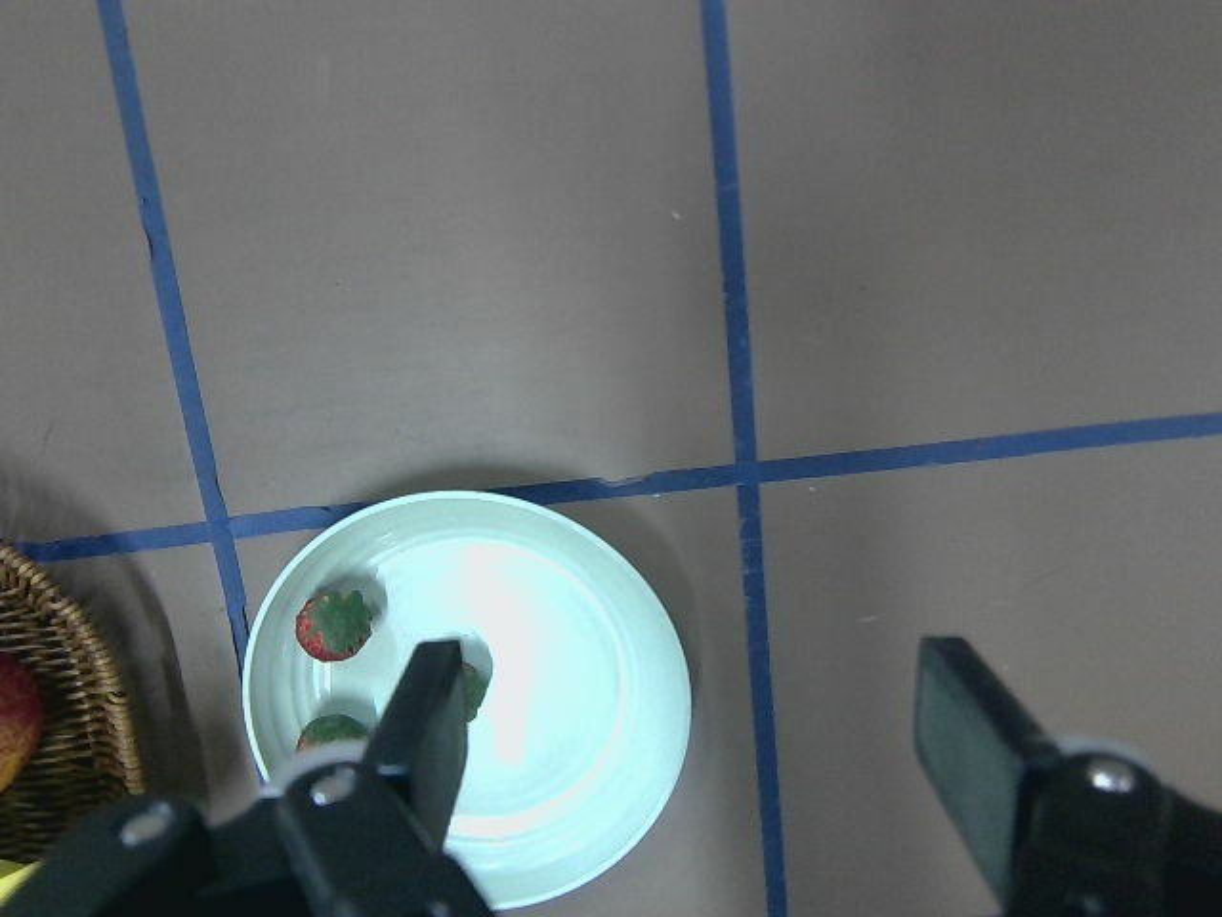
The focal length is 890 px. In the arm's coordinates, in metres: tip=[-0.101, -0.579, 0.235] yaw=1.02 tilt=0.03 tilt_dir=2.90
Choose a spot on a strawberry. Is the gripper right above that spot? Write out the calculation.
Strawberry: pixel (333, 621)
Going straight down, the gripper lands at: (669, 449)
Gap right in the image ≈ -0.142 m
Gap up in the image ≈ -0.066 m
Image right, in the arm's axes = (cos(yaw), sin(yaw)) = (cos(1.02), sin(1.02)) = (0.523, 0.852)
Image up, in the arm's axes = (-sin(yaw), cos(yaw)) = (-0.852, 0.523)
Move = gap right × image right + gap up × image up = -0.142 × (0.523, 0.852) + (-0.066) × (-0.852, 0.523) = (-0.018, -0.156) m
New position = tip + move = (-0.101, -0.579) + (-0.018, -0.156) = (-0.119, -0.735) m
Distance to move = √((-0.018)² + (-0.156)²) = 0.157 m
Lined up (within 0.02 m)? 0.157 ≥ 0.02, so no
